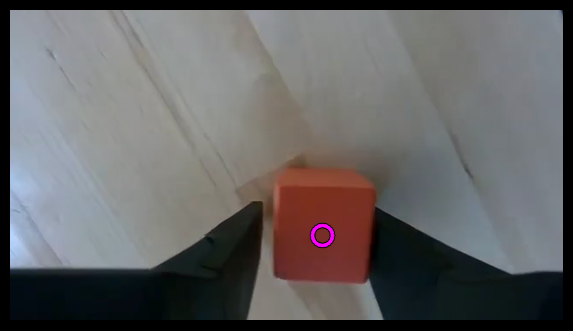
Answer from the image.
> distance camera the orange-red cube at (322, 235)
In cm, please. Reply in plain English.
The camera's distance to the orange-red cube at (322, 235) comes out to 8 cm.
